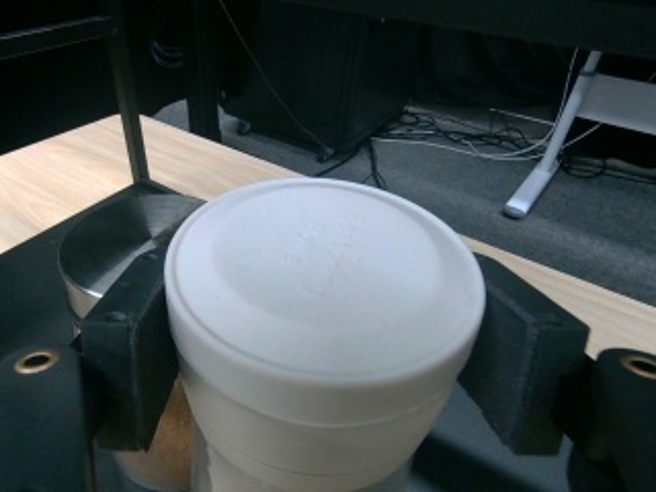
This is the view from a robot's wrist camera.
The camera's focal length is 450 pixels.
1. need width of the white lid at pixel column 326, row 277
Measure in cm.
5
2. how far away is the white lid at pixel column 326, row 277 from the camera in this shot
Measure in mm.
77
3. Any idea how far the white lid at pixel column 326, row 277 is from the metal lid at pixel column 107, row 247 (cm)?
9
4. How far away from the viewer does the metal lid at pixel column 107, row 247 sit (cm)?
15
